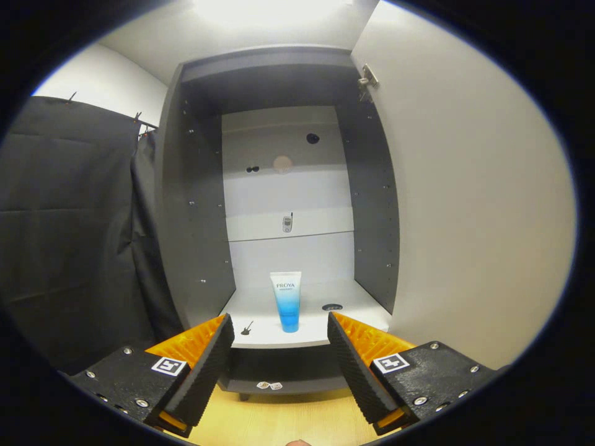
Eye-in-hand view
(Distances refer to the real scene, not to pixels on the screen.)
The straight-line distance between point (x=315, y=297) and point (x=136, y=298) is 82cm.
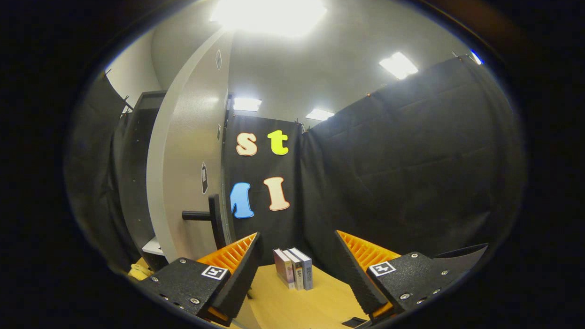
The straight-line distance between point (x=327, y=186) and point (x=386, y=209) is 52cm.
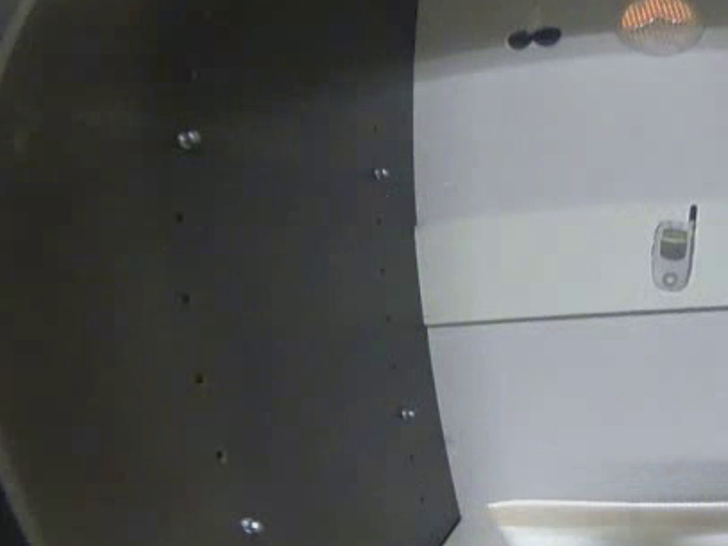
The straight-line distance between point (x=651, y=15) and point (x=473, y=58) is 12cm.
